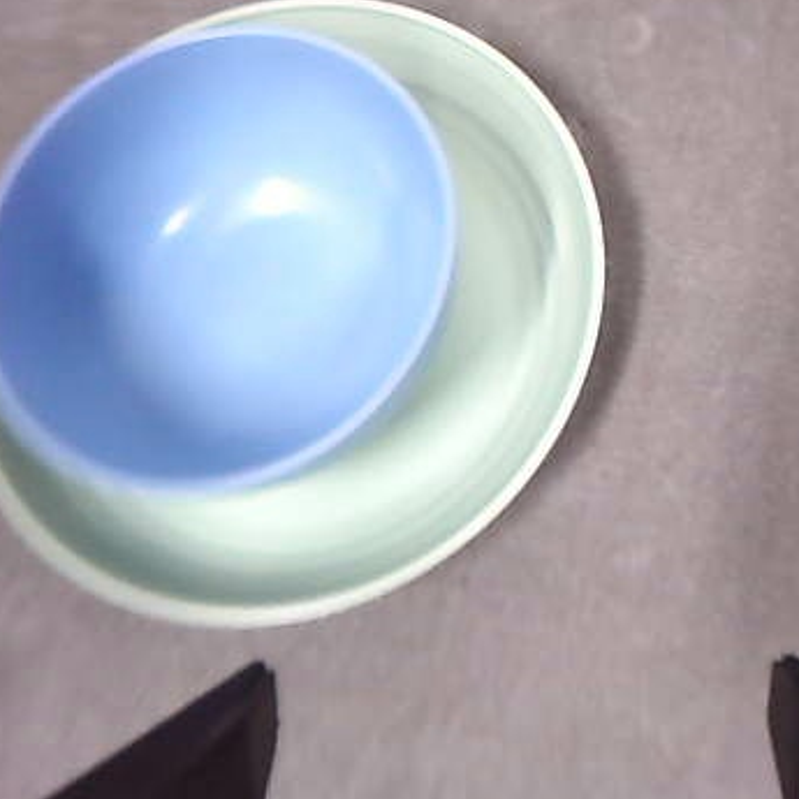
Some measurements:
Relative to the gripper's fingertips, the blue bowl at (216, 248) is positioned 10.1 cm left, 0.7 cm up and 24.2 cm forward.
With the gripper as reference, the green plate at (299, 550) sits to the left.
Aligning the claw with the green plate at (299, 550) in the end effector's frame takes 6.7 cm left and 7.0 cm down.
